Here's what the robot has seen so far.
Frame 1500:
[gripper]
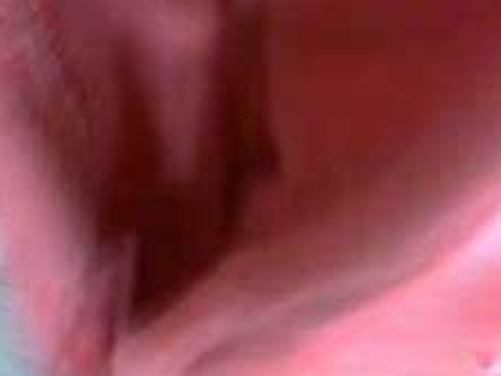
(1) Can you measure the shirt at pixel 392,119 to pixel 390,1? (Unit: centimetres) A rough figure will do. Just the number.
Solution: 2
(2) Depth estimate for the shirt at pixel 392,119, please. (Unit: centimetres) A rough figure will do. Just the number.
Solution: 14
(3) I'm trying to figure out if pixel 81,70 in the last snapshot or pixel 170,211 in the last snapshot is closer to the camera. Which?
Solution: pixel 81,70 in the last snapshot
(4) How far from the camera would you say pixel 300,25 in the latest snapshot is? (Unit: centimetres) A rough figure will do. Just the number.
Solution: 13
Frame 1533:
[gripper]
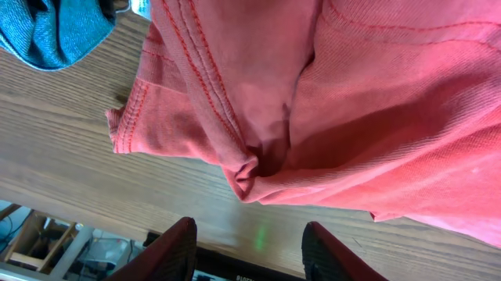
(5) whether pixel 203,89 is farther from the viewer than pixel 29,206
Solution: no
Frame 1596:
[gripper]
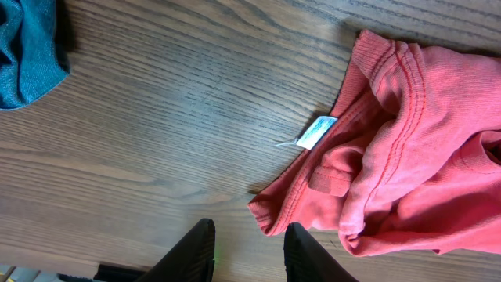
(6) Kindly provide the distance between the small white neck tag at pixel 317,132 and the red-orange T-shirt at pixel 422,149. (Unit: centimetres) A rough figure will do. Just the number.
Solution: 6
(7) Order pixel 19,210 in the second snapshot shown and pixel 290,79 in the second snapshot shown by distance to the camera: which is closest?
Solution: pixel 290,79 in the second snapshot shown
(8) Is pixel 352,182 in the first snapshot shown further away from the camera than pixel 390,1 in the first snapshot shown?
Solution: yes
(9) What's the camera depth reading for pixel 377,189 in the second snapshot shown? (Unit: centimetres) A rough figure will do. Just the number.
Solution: 14
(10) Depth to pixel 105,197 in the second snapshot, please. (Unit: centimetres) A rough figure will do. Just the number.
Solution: 29
